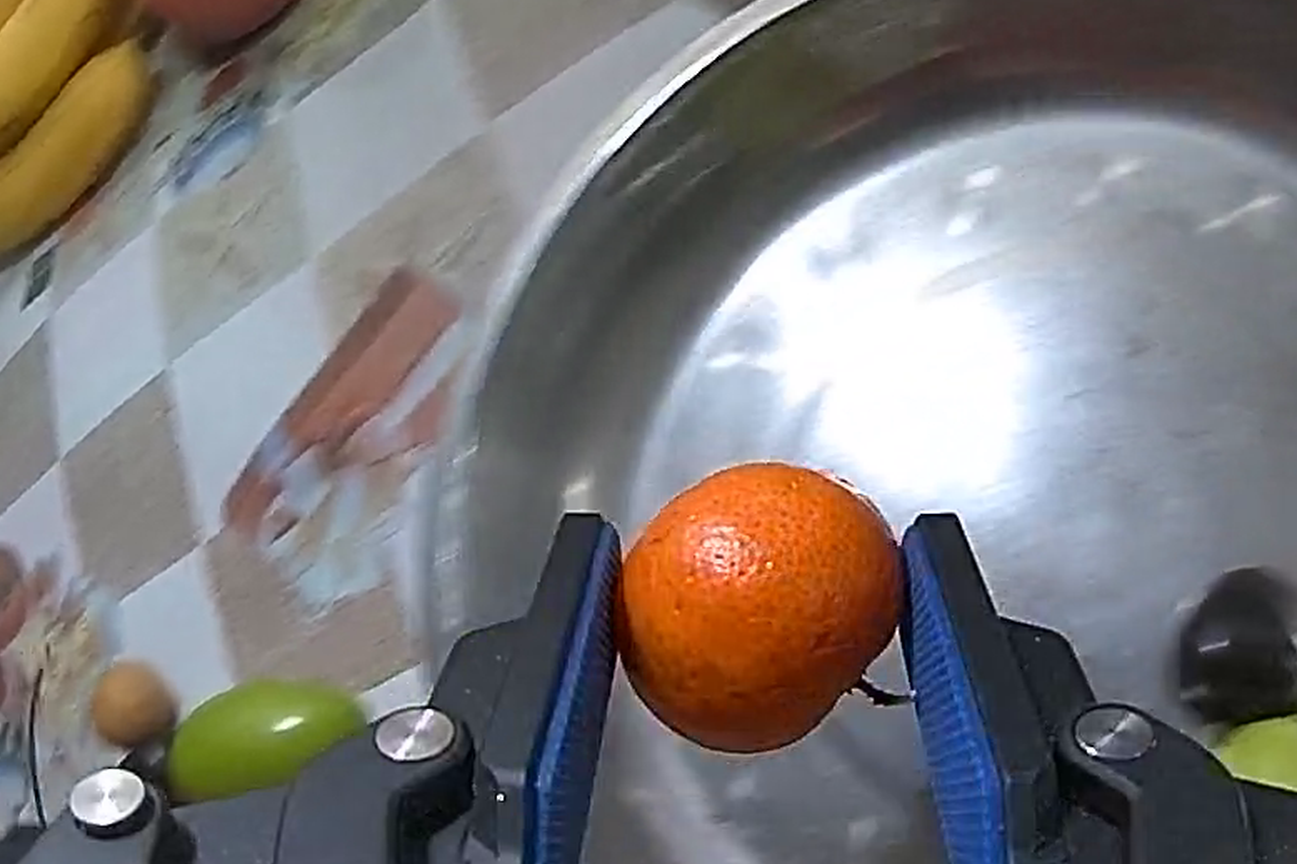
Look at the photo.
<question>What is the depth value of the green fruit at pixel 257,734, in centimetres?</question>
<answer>It's 19.6 centimetres away.</answer>
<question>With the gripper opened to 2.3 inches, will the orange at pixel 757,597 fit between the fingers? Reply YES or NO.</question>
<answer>YES</answer>
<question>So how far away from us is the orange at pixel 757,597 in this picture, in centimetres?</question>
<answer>About 10.6 centimetres.</answer>
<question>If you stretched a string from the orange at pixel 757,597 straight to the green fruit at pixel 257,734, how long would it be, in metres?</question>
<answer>It comes to 0.159 metres.</answer>
